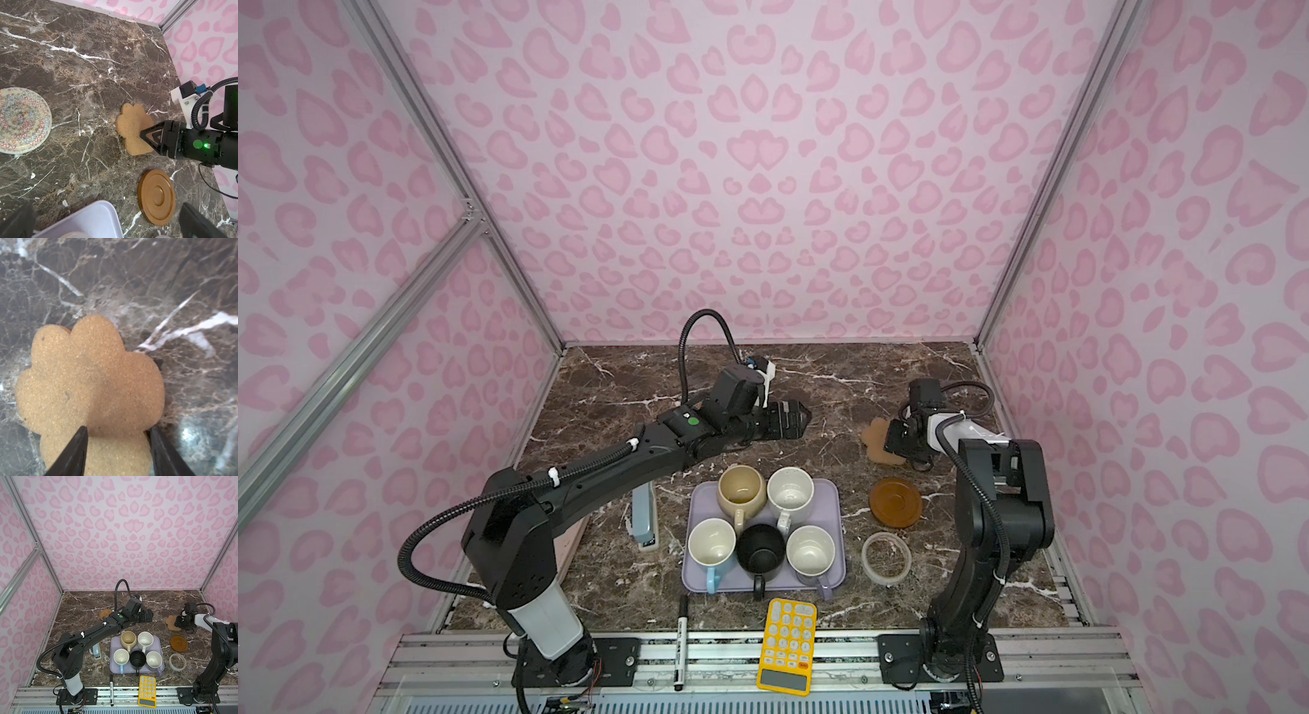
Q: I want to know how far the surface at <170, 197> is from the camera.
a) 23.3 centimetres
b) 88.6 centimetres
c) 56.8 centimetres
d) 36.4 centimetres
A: d) 36.4 centimetres
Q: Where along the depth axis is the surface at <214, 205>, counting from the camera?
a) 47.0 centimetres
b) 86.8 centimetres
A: a) 47.0 centimetres
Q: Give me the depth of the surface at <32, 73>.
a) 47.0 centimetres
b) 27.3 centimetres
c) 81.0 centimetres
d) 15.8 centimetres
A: b) 27.3 centimetres
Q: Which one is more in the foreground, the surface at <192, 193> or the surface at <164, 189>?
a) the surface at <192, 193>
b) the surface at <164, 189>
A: b) the surface at <164, 189>
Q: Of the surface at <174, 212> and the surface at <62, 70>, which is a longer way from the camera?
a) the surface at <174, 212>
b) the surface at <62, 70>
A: a) the surface at <174, 212>
